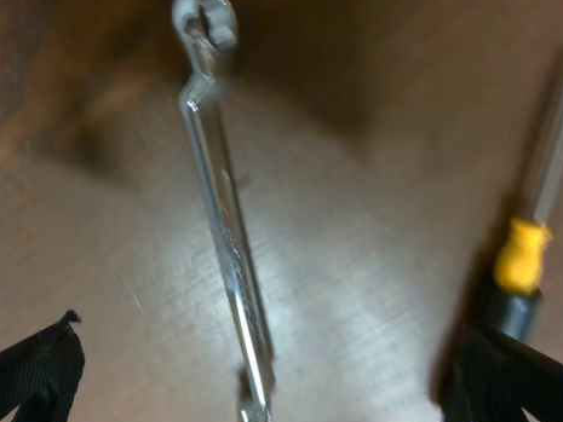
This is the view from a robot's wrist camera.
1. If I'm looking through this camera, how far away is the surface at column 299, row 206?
13.4 cm
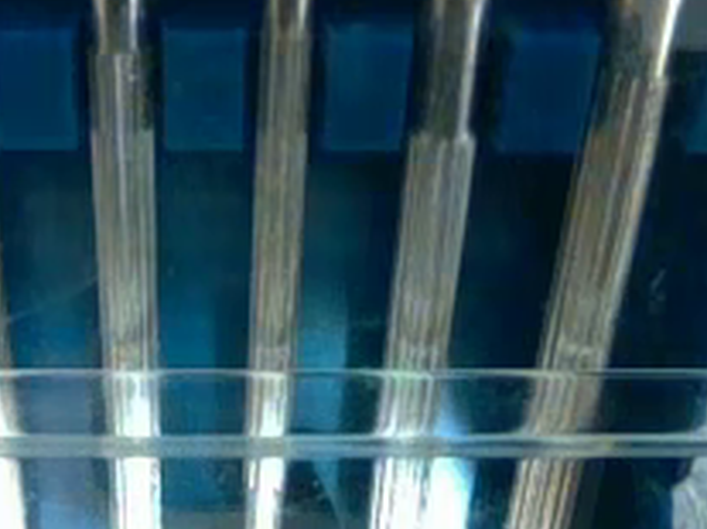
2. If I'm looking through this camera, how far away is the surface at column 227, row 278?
7.0 cm
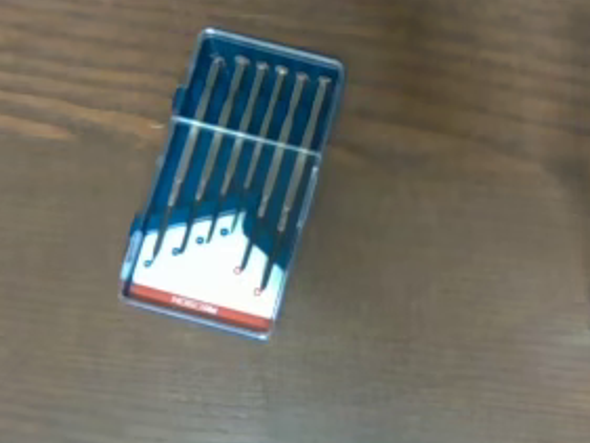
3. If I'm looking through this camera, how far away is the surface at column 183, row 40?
33.6 cm
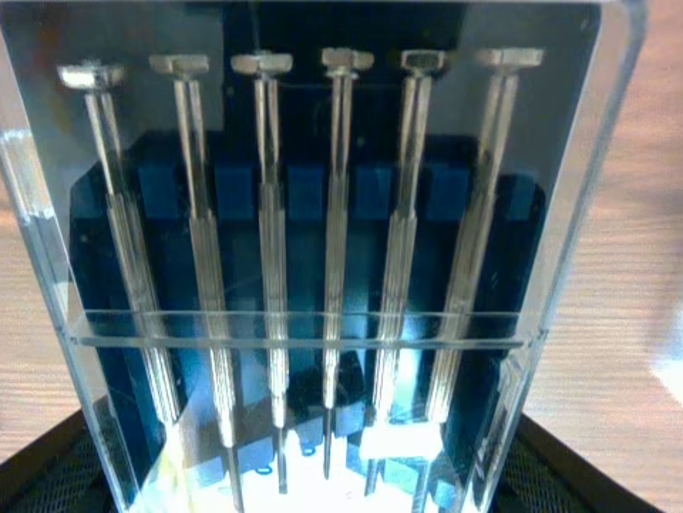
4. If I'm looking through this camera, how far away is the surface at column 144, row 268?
7.0 cm
